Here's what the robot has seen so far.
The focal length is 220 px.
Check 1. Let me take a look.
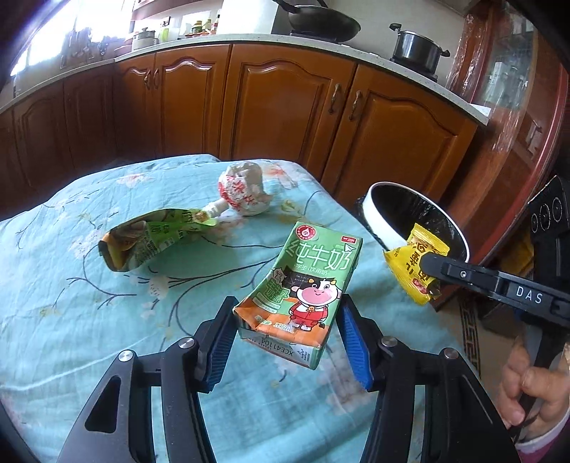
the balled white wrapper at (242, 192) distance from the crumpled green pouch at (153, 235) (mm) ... 98
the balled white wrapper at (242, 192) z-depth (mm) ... 215
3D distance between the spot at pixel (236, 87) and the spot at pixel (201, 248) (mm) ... 747
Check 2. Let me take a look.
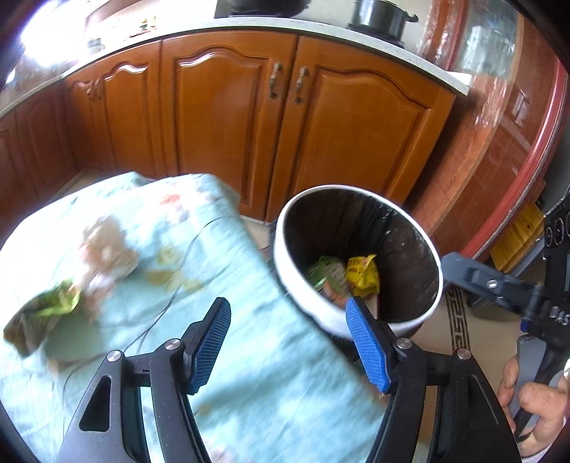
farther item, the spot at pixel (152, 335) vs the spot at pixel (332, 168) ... spot at pixel (332, 168)
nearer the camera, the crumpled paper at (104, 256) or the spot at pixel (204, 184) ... crumpled paper at (104, 256)
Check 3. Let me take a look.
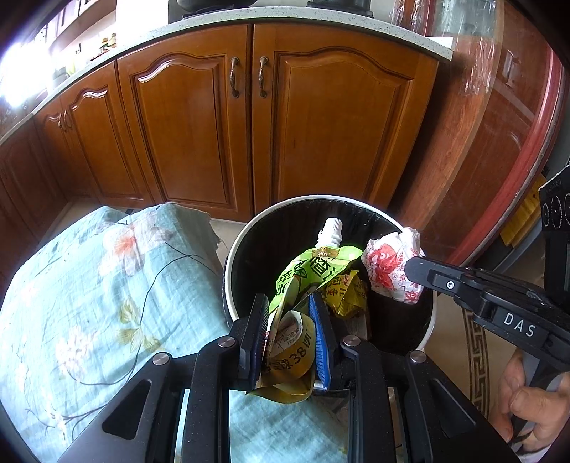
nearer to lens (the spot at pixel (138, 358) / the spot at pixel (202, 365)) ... spot at pixel (202, 365)
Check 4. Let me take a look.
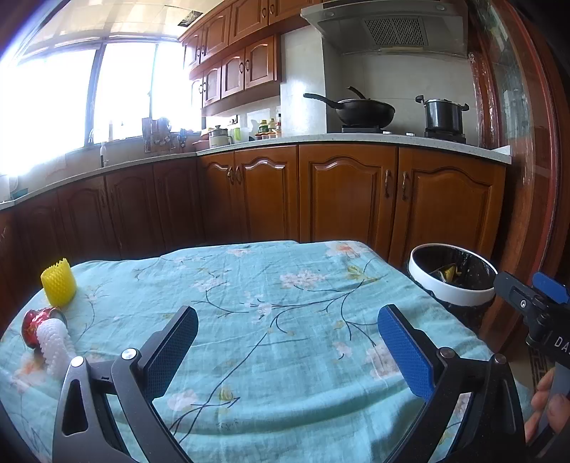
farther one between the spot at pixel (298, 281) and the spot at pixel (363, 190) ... spot at pixel (363, 190)
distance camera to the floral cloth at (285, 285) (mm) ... 362
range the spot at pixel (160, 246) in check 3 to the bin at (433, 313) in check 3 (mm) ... 288
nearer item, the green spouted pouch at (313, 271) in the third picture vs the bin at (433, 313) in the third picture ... green spouted pouch
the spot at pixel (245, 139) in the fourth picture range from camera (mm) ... 1517
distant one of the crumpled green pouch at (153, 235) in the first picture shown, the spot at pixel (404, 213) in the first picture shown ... spot at pixel (404, 213) in the first picture shown
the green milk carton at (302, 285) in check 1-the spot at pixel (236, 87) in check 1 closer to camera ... green milk carton at (302, 285) in check 1
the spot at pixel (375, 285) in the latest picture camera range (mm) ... 342
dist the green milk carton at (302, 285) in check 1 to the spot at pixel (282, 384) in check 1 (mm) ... 83
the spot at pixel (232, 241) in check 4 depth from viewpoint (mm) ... 1486
